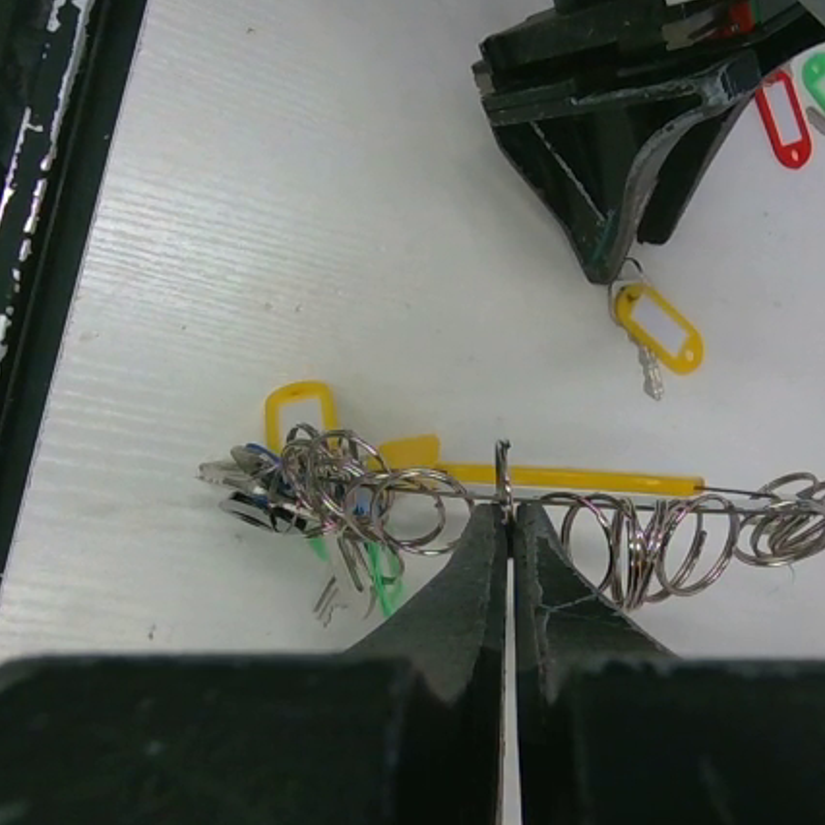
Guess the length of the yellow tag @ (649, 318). 1.9 inches
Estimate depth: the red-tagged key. 14.3 inches
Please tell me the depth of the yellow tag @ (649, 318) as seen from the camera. 12.8 inches
